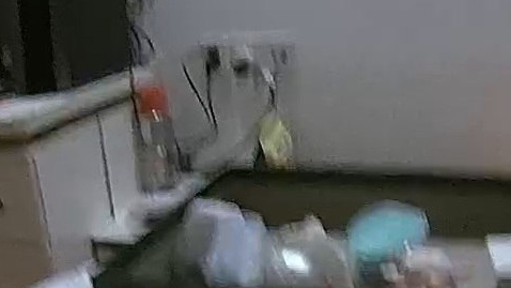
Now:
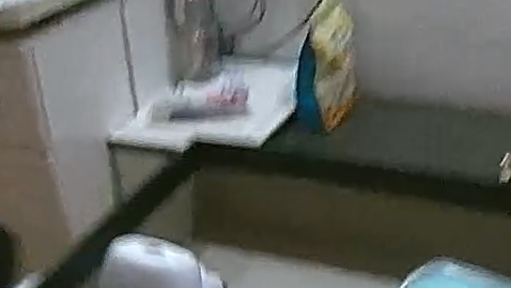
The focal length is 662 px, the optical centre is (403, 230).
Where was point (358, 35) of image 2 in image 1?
[297, 144]
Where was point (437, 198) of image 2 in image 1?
[376, 184]
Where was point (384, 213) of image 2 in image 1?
[345, 197]
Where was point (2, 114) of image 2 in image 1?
[5, 212]
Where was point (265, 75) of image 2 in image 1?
hidden
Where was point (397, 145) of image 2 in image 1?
hidden
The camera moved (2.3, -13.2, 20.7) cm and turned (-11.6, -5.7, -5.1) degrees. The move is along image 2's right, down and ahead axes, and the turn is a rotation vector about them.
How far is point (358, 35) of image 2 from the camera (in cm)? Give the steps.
Match in image 1: (297, 144)
Lens distortion: too large to triangulate
Depth by eye ≈ 128.6 cm
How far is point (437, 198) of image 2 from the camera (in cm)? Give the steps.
Match in image 1: (376, 184)
Lens distortion: small
Corrected for the turn = (376, 184) rotated by (11.6, 5.7, 5.1) degrees = (453, 46)
Parallax in y = 46 − 198 = -152 px
Pixels from centre = 46 − 230 = -184 px
Depth = (focal length × move down − pixels from centre × move ahead) / parallax = (662 × (-13.2) − (-184) × 20.7) / (-152) = (-8738.4 − (-3808.8)) / (-152) = -4929.6 / (-152) = 32.4 cm
